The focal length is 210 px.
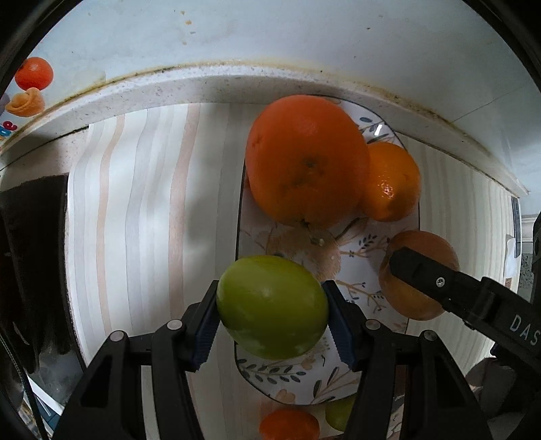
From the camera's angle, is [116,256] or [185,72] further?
[116,256]

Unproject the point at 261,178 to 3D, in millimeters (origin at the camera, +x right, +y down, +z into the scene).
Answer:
(-6, -27, 106)

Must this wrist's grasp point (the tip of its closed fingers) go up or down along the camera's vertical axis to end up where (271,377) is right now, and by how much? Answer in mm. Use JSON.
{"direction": "down", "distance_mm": 91}

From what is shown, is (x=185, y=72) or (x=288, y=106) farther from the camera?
(x=185, y=72)

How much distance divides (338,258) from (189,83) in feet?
0.64

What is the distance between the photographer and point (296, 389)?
145 millimetres

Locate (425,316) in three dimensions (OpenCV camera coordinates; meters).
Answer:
(0.104, 0.059, 0.103)

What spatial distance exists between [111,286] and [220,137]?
172 millimetres

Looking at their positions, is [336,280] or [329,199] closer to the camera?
[329,199]

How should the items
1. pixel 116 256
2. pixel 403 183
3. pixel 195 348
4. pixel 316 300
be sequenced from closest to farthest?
pixel 195 348
pixel 316 300
pixel 403 183
pixel 116 256

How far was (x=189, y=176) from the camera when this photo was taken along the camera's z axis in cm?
15.9

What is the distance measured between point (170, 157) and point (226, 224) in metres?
0.08

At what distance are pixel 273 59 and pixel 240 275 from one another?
0.16 m

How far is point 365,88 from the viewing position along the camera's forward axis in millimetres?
139

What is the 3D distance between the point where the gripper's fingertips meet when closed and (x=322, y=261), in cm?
5.4

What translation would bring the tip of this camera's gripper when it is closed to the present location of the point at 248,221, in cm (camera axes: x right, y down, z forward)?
(-1.6, -4.0, 1.0)

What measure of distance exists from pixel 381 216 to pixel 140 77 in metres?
0.23

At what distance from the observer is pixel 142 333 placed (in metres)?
0.15

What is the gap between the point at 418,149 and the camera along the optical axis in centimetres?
19.0

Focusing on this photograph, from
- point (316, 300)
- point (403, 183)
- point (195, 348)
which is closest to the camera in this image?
point (195, 348)

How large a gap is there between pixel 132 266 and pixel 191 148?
11.7 centimetres

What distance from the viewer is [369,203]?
13.8 cm

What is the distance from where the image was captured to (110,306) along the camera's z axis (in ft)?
0.48

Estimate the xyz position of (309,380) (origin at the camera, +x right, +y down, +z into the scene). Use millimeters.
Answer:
(35, 141, 152)

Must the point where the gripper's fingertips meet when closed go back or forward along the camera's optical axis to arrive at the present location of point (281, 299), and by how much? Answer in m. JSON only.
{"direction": "back", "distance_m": 0.048}

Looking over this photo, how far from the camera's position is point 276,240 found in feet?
0.51

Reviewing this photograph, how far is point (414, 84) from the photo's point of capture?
0.12m
